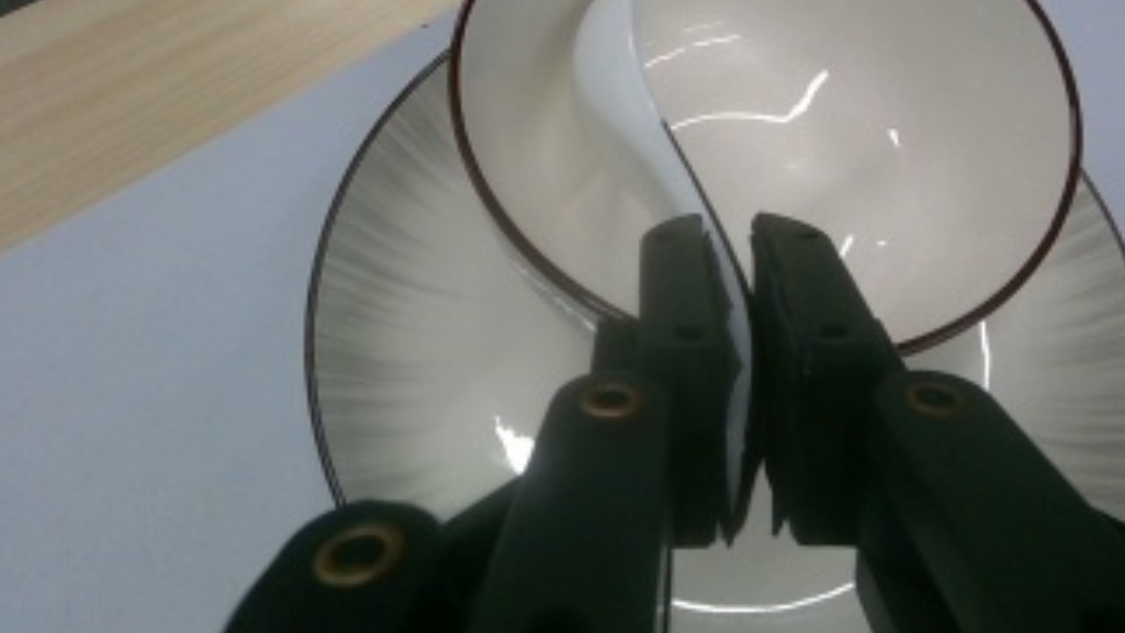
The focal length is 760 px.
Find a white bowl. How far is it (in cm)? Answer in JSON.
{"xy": [850, 50], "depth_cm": 17.9}
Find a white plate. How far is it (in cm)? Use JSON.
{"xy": [441, 344], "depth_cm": 17.1}
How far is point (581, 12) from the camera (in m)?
0.16
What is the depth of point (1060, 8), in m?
0.25
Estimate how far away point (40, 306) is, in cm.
17.9
